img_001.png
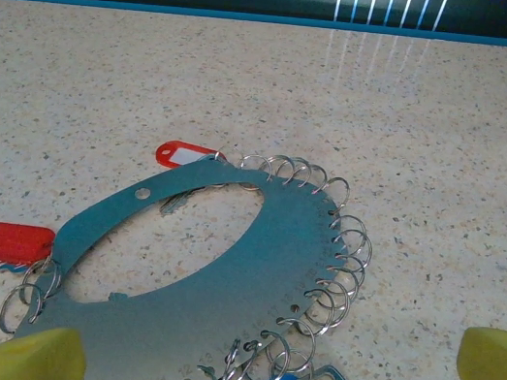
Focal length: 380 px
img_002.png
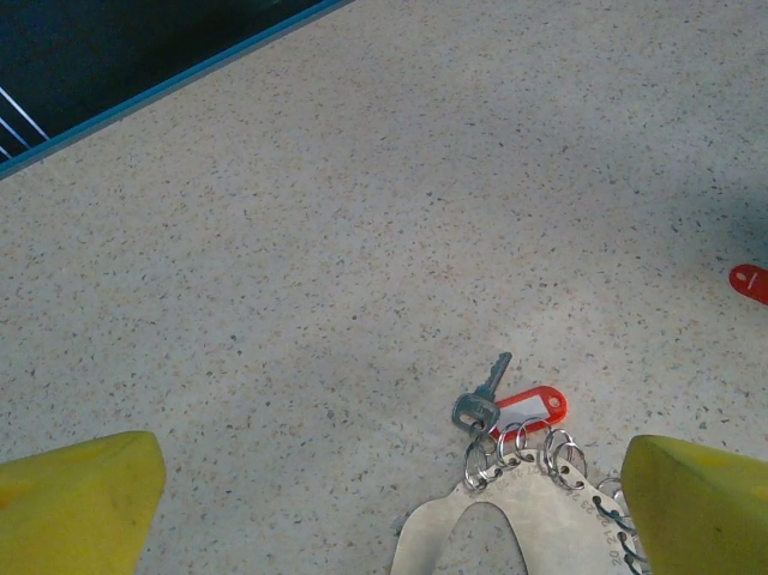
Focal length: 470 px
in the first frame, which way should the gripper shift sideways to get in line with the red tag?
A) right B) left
B
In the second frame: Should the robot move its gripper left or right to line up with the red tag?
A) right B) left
A
